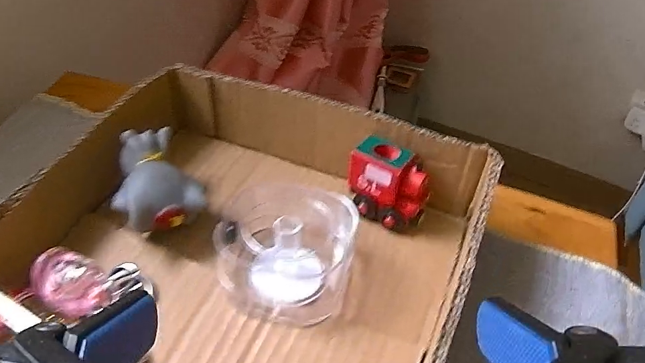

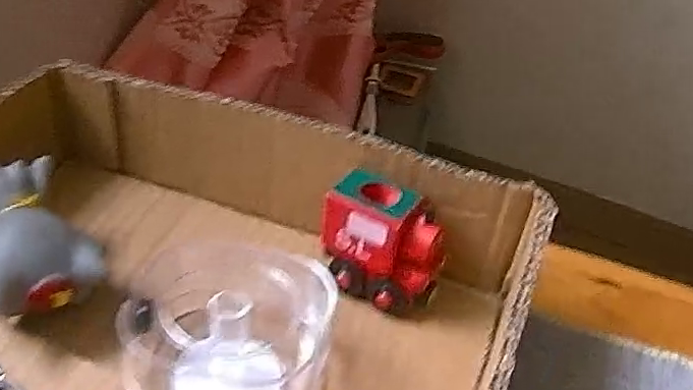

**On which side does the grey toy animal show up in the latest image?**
left

